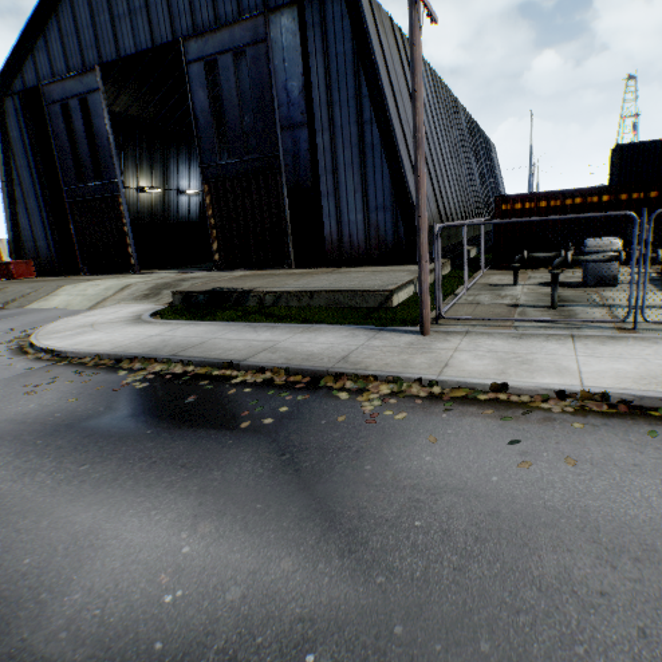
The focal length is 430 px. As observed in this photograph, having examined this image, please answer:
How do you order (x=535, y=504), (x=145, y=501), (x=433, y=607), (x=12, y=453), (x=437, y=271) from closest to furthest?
1. (x=433, y=607)
2. (x=535, y=504)
3. (x=145, y=501)
4. (x=12, y=453)
5. (x=437, y=271)

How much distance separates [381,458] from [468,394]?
80.0 inches

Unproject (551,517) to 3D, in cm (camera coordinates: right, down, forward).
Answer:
(187, 158, 353)

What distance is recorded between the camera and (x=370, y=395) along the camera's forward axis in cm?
639

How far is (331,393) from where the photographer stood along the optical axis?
21.9ft

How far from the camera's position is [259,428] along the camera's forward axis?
574 centimetres

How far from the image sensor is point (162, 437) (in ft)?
18.8

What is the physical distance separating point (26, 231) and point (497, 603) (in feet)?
112

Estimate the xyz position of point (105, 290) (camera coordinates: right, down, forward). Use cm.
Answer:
(-996, -180, 1955)

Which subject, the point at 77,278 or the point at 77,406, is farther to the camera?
the point at 77,278

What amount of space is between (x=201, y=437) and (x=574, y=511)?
4.28 metres

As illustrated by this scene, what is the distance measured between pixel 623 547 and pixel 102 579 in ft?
13.1

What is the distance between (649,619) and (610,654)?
41cm

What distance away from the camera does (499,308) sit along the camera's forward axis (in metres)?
10.5

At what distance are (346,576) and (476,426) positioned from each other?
2701 millimetres

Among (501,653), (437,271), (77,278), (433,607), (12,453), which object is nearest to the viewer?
(501,653)

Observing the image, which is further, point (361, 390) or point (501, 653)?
point (361, 390)

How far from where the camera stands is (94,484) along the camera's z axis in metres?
4.79

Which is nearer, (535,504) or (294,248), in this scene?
(535,504)

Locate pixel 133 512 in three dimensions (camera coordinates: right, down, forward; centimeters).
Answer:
(-189, 175, 422)

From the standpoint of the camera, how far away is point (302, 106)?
59.6ft

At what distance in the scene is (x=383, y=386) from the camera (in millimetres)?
6653

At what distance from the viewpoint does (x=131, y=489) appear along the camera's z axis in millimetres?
4608
